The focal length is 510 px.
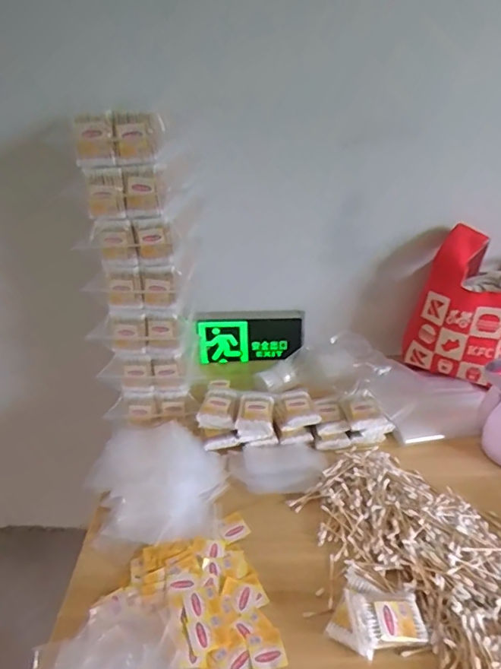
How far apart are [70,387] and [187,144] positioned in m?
0.586

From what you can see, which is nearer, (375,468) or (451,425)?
(375,468)

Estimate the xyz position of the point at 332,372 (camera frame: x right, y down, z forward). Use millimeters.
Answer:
(146, 68, 905)

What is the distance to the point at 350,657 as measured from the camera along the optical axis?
0.547 meters

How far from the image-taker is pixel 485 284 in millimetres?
888

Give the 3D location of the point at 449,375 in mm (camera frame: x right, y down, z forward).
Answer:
(356, 72, 910)

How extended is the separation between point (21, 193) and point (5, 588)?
92.6 cm

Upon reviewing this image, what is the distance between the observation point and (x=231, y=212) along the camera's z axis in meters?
0.906

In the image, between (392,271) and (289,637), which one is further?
(392,271)

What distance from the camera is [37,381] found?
1.064 meters

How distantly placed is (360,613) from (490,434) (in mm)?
356

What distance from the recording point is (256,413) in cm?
78.6

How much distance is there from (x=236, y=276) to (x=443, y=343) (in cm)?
39.6

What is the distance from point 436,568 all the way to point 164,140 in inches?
24.75

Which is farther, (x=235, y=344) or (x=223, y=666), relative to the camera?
(x=235, y=344)

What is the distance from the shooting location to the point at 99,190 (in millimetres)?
688

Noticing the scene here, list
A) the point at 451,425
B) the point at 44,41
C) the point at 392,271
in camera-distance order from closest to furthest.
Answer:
the point at 44,41
the point at 451,425
the point at 392,271

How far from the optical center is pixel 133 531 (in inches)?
27.19

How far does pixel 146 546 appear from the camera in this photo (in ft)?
2.189

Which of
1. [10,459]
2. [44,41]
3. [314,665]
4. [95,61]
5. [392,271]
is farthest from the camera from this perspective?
[10,459]

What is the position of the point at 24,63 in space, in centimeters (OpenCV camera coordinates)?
(-18.3, -22.0, 41.4)

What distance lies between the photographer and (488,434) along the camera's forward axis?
2.517 feet

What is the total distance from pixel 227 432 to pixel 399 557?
307 millimetres
